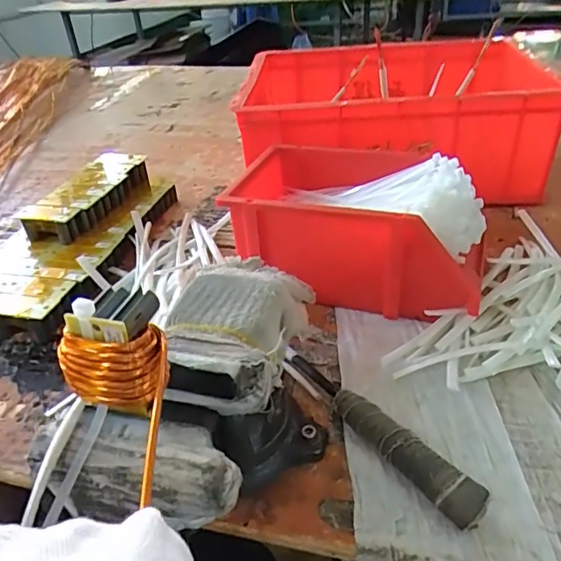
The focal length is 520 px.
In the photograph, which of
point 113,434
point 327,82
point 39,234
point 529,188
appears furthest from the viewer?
point 327,82

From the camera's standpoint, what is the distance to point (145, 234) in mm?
623

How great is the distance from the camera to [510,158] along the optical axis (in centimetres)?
65.1

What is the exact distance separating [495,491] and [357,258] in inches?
8.68

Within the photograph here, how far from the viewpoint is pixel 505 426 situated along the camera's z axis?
1.296ft

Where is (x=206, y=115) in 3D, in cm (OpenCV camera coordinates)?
(-15.5, -34.7, 108.8)

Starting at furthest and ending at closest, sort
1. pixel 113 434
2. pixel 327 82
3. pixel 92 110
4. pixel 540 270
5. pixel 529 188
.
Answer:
pixel 92 110
pixel 327 82
pixel 529 188
pixel 540 270
pixel 113 434

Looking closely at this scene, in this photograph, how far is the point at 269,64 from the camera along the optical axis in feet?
2.822

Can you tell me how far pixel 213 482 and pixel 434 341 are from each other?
0.280 m

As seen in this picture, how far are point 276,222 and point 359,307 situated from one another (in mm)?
119

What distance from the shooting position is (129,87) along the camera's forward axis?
1.310 meters

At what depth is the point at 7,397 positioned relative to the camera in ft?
1.523

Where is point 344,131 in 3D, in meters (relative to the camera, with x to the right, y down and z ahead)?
(0.079, -0.184, 0.638)

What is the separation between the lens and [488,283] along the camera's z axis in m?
0.530

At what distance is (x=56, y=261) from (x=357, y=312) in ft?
1.128

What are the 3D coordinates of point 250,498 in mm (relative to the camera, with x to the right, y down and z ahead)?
(-22, 156, 369)

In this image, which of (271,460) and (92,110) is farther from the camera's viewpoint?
(92,110)

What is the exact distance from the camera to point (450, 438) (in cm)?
39.0

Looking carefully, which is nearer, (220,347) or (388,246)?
(220,347)

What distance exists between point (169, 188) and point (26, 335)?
300mm

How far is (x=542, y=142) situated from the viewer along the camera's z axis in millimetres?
637

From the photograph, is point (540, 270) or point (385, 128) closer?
point (540, 270)

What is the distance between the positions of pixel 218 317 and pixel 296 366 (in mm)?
131
